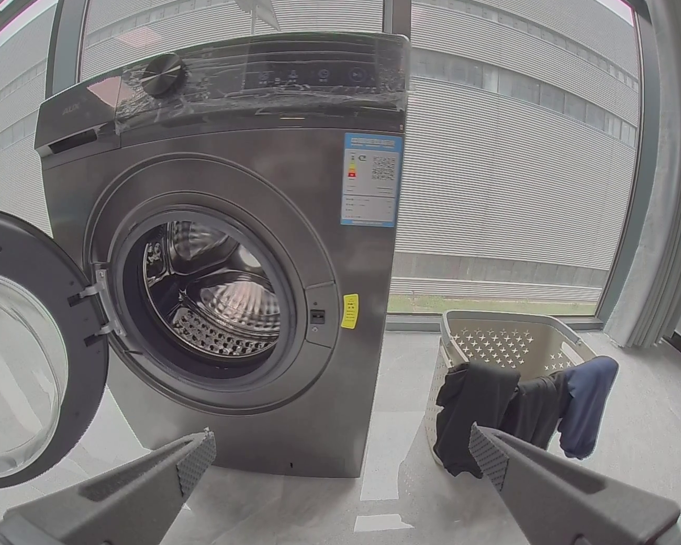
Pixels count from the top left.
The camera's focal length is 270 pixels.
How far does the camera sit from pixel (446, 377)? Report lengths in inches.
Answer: Somewhere near 20 inches.
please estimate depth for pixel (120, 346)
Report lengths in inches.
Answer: It's about 17 inches away.
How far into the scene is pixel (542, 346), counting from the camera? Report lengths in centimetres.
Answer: Around 67 centimetres.
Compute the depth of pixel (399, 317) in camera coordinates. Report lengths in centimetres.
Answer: About 124 centimetres from the camera.
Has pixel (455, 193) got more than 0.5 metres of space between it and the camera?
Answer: yep
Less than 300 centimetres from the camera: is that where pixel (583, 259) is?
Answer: yep
